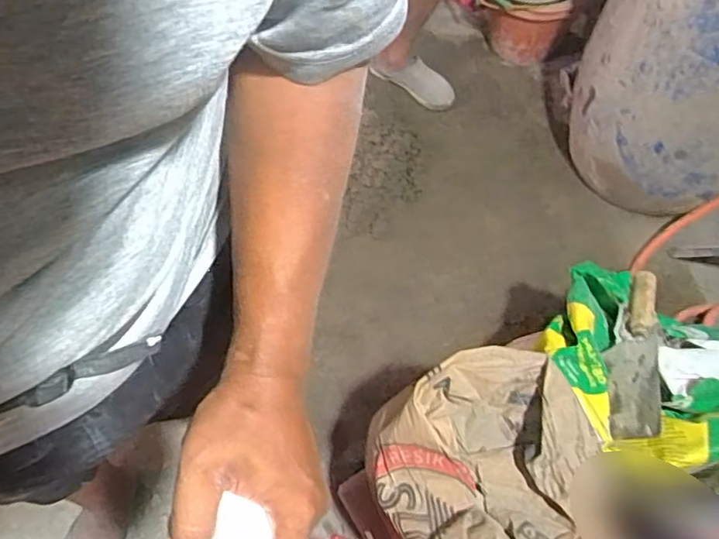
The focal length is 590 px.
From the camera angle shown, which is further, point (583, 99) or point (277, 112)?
point (583, 99)

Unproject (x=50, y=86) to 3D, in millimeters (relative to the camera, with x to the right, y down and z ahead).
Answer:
(-82, -48, 151)

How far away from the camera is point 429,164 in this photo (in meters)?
1.520

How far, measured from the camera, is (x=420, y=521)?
0.755 meters

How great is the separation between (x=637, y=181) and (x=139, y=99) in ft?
4.176

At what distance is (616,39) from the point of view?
113.9 centimetres

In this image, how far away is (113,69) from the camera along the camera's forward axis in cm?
15.7

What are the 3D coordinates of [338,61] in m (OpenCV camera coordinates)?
(-0.012, -0.115, 0.324)

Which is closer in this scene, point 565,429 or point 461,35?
point 565,429

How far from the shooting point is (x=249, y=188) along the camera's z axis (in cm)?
35.5

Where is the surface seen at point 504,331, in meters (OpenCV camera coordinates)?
(0.307, 0.130, 1.260)

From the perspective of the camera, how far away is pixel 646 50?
3.554 feet

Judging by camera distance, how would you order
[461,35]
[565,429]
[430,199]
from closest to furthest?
1. [565,429]
2. [430,199]
3. [461,35]

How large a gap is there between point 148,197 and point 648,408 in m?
0.804

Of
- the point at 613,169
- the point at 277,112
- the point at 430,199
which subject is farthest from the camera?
the point at 430,199

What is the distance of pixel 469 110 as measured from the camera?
1628 mm

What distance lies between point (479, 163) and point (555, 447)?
92.5cm

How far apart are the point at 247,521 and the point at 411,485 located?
52.0 cm

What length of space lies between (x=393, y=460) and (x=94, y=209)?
2.214ft

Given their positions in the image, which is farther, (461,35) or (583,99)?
(461,35)

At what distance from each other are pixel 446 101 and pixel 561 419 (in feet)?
3.399

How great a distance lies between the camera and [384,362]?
1.244 meters

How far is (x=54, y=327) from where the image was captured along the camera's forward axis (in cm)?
23.0
